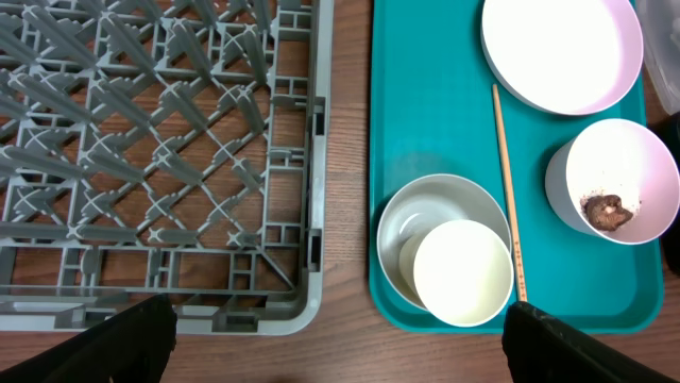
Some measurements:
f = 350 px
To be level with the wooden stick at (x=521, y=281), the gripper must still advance 8 inches.
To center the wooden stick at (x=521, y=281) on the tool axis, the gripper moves 7 inches right and 6 inches down.
